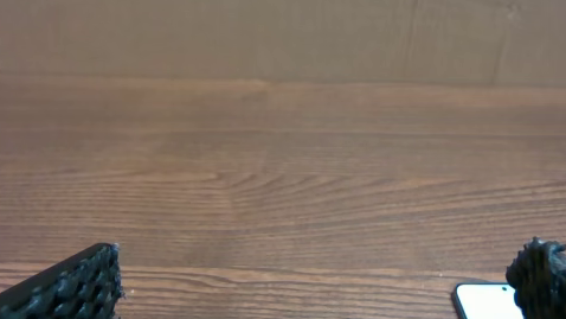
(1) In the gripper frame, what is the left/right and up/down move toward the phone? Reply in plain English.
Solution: Shift it 127 millimetres right and 156 millimetres down.
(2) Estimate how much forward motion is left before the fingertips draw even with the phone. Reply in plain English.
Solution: 109 millimetres or so.
